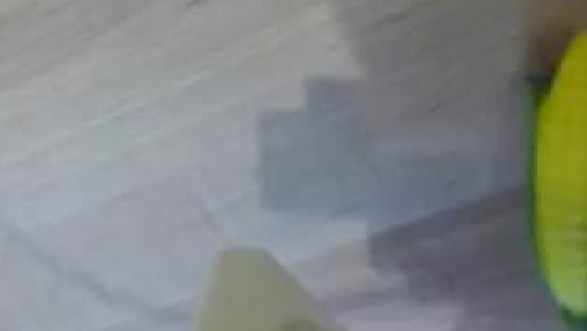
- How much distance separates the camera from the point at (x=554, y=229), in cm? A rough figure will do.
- Depth: 19 centimeters.
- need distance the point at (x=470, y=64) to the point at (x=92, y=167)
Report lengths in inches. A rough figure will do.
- roughly 5 inches
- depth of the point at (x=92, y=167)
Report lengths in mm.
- The depth is 234 millimeters.
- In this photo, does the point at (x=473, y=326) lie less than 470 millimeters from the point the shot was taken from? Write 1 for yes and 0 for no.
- 1
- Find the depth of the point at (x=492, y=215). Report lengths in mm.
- Approximately 220 millimeters.
